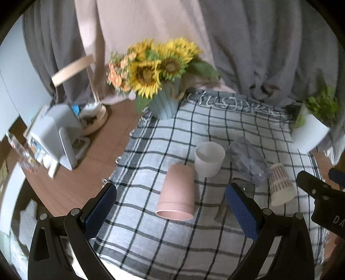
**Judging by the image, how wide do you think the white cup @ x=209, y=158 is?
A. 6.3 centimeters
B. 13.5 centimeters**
A. 6.3 centimeters

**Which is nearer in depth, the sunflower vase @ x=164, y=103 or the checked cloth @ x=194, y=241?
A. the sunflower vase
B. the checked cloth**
B. the checked cloth

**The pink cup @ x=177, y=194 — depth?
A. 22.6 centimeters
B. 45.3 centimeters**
A. 22.6 centimeters

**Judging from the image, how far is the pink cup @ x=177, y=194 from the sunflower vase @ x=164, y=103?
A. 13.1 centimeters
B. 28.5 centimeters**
B. 28.5 centimeters

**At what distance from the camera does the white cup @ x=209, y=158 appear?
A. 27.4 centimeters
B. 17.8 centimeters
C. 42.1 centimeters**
A. 27.4 centimeters

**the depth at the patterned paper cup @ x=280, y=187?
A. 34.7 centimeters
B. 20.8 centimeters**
B. 20.8 centimeters

